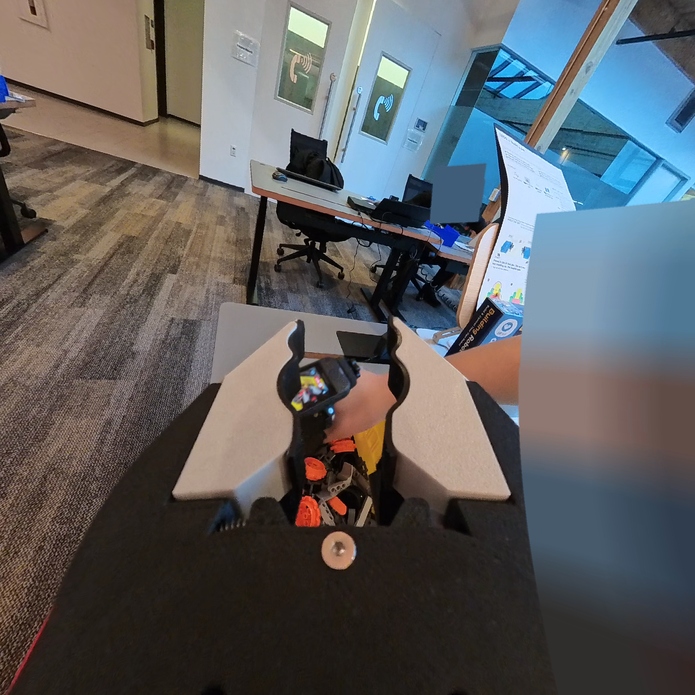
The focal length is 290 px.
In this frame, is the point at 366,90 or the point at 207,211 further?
the point at 366,90

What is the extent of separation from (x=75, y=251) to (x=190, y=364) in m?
1.233

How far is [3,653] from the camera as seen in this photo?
632 millimetres

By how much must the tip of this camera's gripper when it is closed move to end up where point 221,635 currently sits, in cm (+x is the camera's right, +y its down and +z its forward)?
(-1.7, 5.5, -11.1)

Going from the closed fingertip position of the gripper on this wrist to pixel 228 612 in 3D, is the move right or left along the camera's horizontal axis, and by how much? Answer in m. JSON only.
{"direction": "left", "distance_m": 0.017}

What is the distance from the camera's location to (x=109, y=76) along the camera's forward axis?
484.0 centimetres

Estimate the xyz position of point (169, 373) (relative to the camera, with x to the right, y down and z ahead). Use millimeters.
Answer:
(-816, 117, 1340)

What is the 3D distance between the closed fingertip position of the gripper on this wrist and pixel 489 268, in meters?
0.596

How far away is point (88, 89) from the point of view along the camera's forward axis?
485.8 centimetres

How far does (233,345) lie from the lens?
0.572 metres

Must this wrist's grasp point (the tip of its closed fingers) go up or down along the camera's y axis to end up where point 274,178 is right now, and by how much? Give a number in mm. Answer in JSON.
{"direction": "up", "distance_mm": 987}

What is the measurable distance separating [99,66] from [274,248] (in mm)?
5221

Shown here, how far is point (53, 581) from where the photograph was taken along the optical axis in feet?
2.413

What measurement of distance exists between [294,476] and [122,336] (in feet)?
5.649

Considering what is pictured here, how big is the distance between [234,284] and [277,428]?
2.237 m

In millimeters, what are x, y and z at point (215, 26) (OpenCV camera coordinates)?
(-1389, -3374, 3070)

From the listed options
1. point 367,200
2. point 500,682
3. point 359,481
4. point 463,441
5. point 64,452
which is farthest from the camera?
point 367,200

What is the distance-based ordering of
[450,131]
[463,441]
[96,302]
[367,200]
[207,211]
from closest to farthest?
[463,441] → [96,302] → [367,200] → [207,211] → [450,131]

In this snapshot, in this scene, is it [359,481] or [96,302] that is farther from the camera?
[96,302]

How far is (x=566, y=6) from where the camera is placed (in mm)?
3202

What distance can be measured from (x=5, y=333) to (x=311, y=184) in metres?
1.759

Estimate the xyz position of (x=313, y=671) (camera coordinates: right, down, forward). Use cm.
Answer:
(-0.4, 4.3, 3.8)

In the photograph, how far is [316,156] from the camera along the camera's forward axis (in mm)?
2237

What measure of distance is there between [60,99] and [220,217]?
4775 millimetres

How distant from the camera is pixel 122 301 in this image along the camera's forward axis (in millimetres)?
1606

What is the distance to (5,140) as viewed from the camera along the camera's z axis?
1732 millimetres

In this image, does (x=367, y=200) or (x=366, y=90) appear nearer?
(x=367, y=200)
